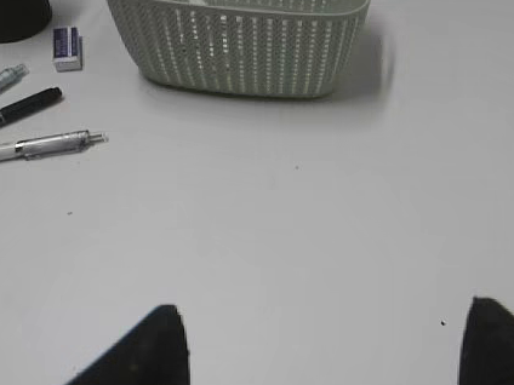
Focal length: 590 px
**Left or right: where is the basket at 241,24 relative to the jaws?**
left

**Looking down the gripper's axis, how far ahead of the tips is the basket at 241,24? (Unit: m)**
0.356

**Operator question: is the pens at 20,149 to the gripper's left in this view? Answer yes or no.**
yes

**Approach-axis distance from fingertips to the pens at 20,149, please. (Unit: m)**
0.325

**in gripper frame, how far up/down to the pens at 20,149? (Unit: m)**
0.055 down

